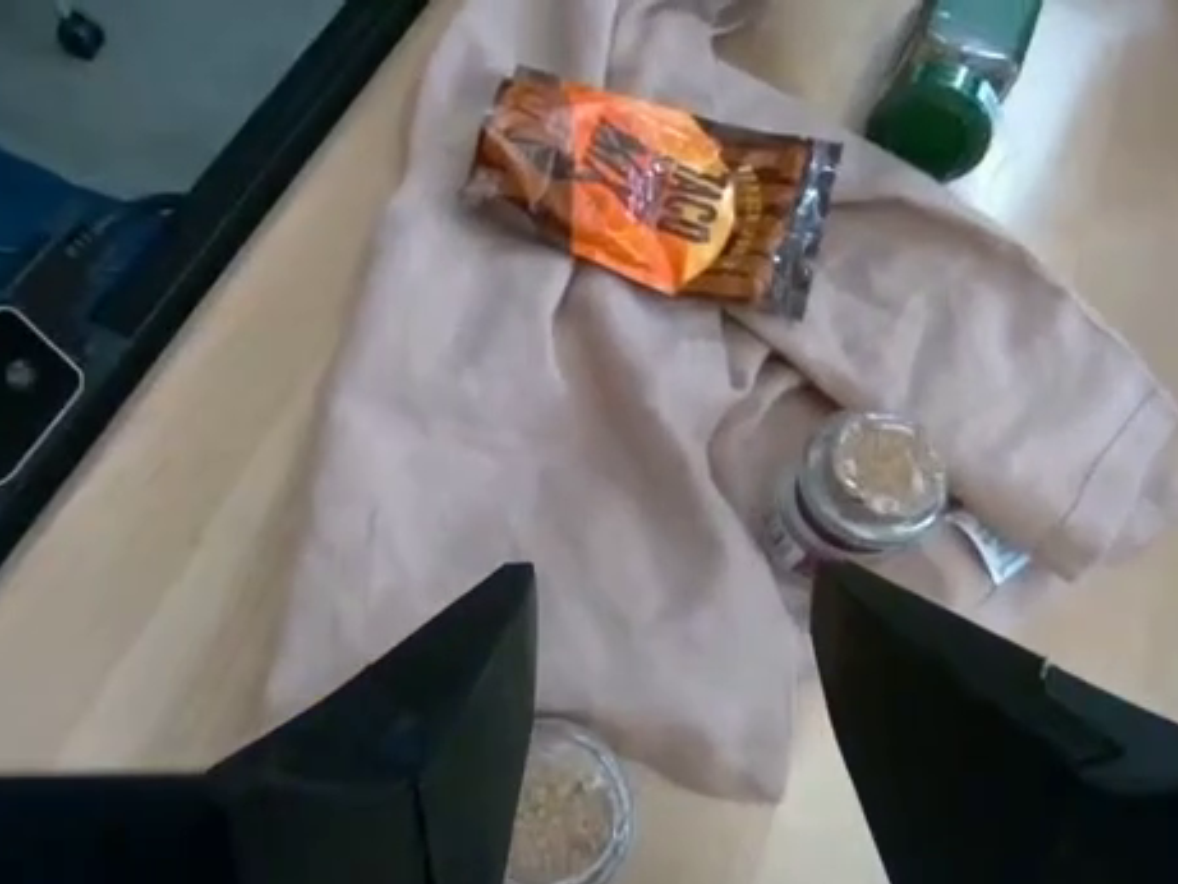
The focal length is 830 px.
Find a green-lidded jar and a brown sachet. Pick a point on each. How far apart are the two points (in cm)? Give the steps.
Green-lidded jar: at (933, 118), depth ≈ 29.6 cm
Brown sachet: at (678, 195), depth ≈ 29.1 cm
Gap across the image ≈ 9.8 cm
Depth gap = 29.6 - 29.1 = 0.5 cm
Straight-line distance = sqrt(gap across the image^2 + depth gap^2) = sqrt(9.8^2 + 0.5^2) = 9.8 cm
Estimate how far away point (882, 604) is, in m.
0.088
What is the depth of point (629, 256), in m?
0.281
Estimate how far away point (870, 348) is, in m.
0.271
